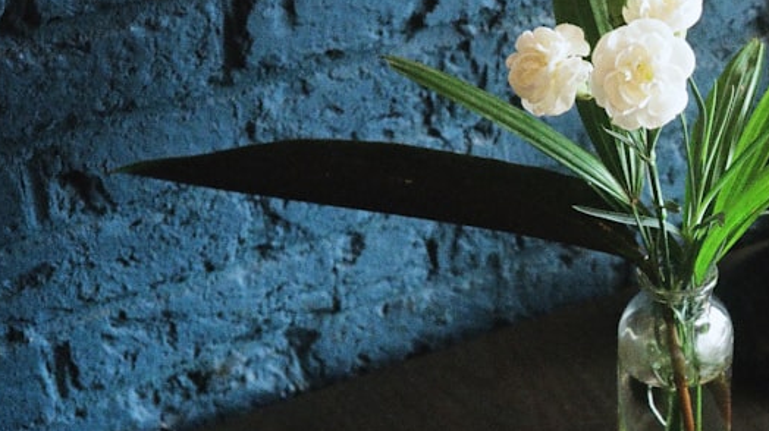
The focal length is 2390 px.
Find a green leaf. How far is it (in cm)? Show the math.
Position in the image: (407, 185)
Edge pixels: (125, 167), (631, 238)
Size in the image = sqrt((631 - 125)**2 + (238 - 167)**2) = 511 px
Actual size ~ 27.3 cm
Depth = focal length * actual size / size in the image = 2390 * 27.3 / 511 = 127.7 cm
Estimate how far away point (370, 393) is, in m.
1.501
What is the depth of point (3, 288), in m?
1.392
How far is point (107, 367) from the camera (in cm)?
145.0
